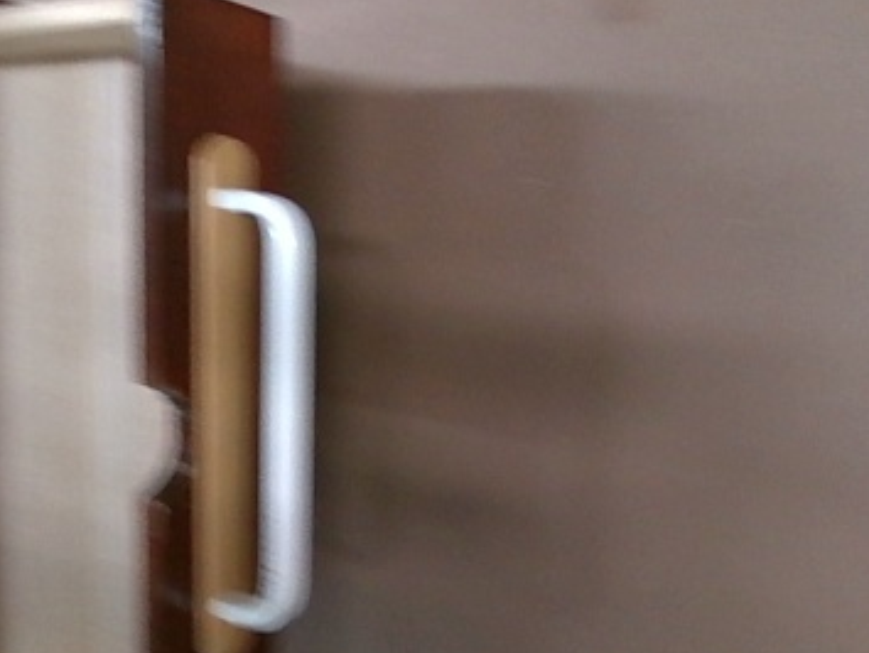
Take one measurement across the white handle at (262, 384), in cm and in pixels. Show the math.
Actual size: about 18.2 cm
Endpoints: (261, 632), (264, 195)
Size in pixels = sqrt((264 - 261)^2 + (632 - 195)^2) = 437 px
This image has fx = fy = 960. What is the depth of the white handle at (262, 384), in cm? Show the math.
Distance = focal length * actual size / size in pixels = 960 * 18.2 / 437 = 40.0 cm
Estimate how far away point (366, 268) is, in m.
0.499
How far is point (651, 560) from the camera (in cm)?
44.3
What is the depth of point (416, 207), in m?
0.479
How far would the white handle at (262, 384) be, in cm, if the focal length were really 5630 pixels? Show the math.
Distance = focal length * actual size / size in pixels = 5630 * 18.2 / 437 = 234.5 cm
